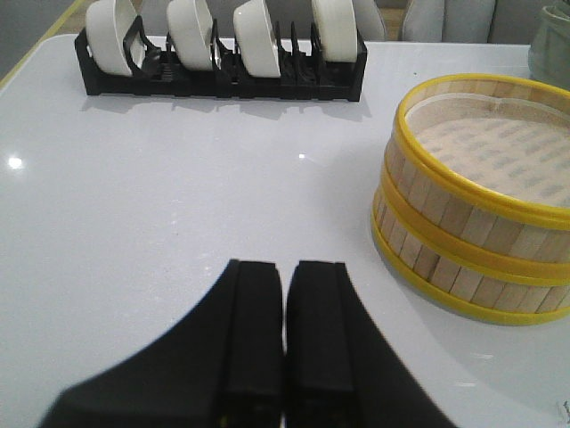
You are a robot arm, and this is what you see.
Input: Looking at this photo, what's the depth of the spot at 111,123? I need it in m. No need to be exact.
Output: ~0.59 metres
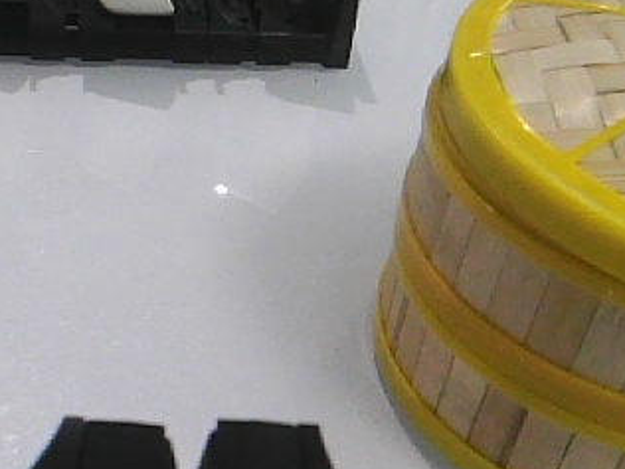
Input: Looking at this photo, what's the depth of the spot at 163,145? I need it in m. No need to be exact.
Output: ~0.58 metres
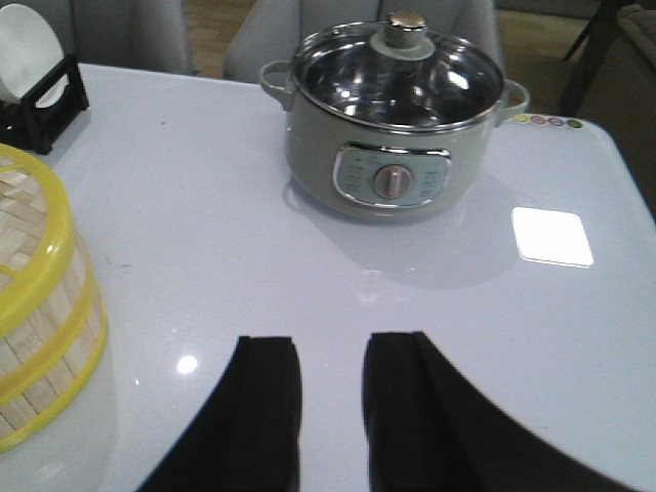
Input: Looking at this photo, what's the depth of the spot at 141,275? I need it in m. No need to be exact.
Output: ~0.52 metres
